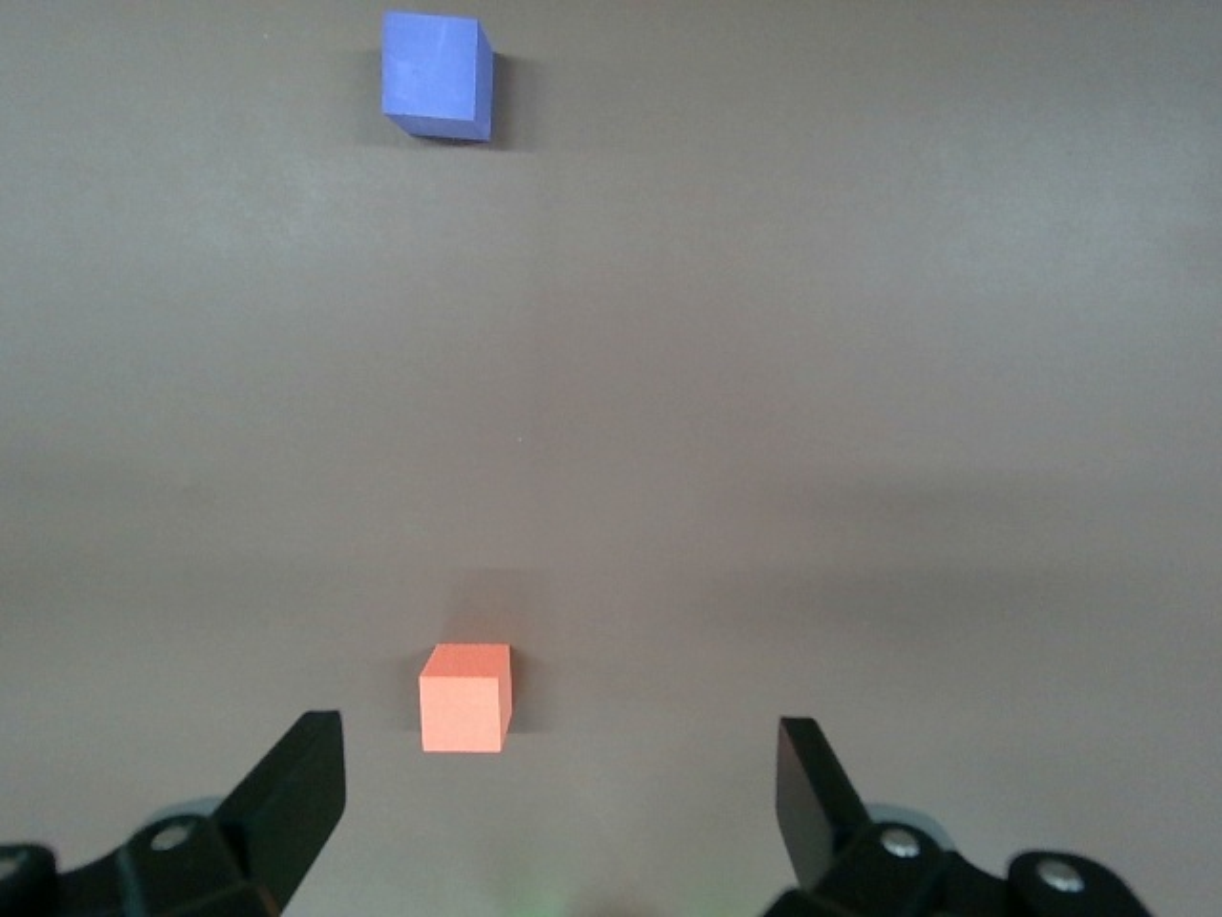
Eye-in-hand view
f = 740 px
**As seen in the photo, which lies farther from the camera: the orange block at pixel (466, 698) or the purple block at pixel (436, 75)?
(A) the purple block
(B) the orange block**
B

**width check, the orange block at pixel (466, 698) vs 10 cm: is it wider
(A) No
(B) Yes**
A

